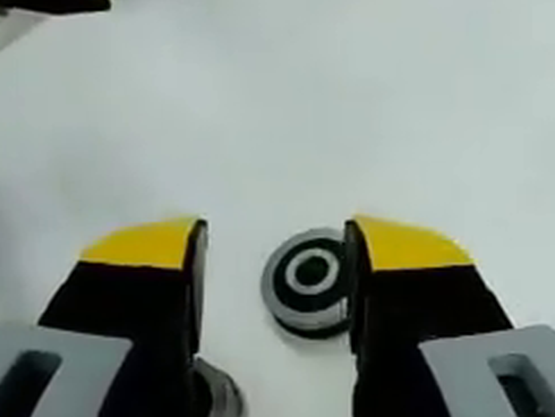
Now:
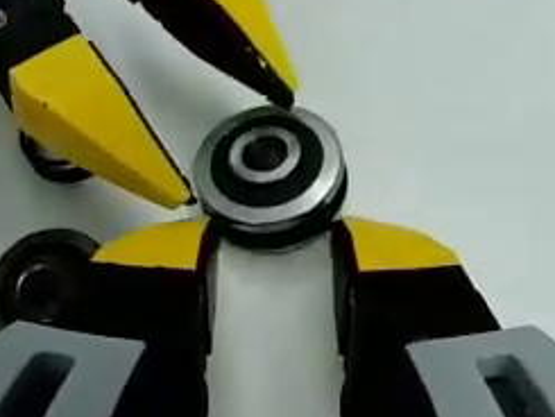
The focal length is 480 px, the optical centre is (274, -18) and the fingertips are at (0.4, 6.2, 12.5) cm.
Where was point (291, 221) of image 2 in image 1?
[334, 321]
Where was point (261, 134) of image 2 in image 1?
[309, 256]
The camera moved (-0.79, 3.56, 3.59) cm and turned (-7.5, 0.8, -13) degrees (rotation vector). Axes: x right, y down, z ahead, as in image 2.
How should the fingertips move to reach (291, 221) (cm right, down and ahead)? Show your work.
Match in image 1: (334, 321)
Lens distortion: too large to triangulate
Depth by eye ≈ 11.1 cm
Right of the camera ≈ 0.4 cm
Down from the camera ≈ 6.0 cm
Offset = (right, down, depth) - fingertips = (0.4, 6.0, 11.1) - (0.4, 6.2, 12.5) = (0.0, -0.2, -1.4) cm
Is that point where the fingertips would close? yes
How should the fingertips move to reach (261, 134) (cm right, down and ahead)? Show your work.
Match in image 1: (309, 256)
Lens distortion: too large to triangulate
Depth by eye ≈ 13.2 cm
Right of the camera = (x - centre x) · depth / focal length = (261 - 274) · 13.2 / 480 = -0.4 cm
Down from the camera = (y - centre y) · depth / focal length = (134 - (-18)) · 13.2 / 480 = 4.2 cm
Offset = (right, down, depth) - fingertips = (-0.4, 4.2, 13.2) - (0.4, 6.2, 12.5) = (-0.8, -2.0, 0.7) cm
Is that point where the fingertips would close? no
